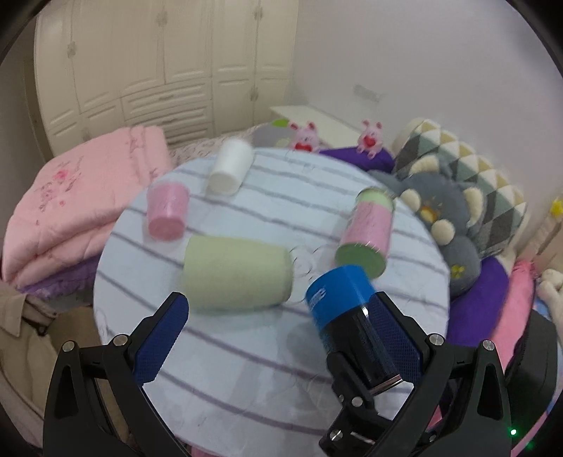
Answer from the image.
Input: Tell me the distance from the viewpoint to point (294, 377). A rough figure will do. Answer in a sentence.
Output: The distance between the lens and point (294, 377) is 18 centimeters.
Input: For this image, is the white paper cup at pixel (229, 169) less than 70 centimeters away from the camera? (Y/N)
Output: Y
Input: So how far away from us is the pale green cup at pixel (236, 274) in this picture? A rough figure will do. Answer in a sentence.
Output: The distance between the lens and the pale green cup at pixel (236, 274) is 19 centimeters.
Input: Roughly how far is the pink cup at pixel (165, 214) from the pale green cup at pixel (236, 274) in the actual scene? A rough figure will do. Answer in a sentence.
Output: A straight line from the pink cup at pixel (165, 214) to the pale green cup at pixel (236, 274) would be 14 centimeters long.
